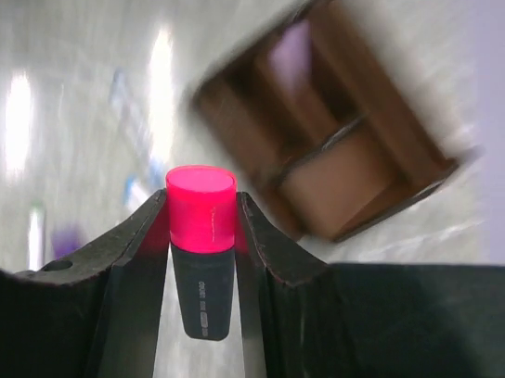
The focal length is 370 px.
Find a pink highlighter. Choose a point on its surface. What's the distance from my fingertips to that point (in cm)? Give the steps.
Where the fingertips would meet: at (201, 199), depth ≈ 14.9 cm
Pink highlighter: at (200, 191), depth ≈ 12.3 cm
Ahead = object depth - fingertip depth = 12.3 - 14.9 = -2.6 cm
Right of the fingertips ≈ 0.1 cm
Down from the fingertips ≈ -0.6 cm
Distance = √(ahead² + right² + down²) = √((-2.6)² + 0.1² + (-0.6)²) = 2.7 cm
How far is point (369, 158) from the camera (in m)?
0.330
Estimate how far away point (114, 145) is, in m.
0.375
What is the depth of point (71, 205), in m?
0.358
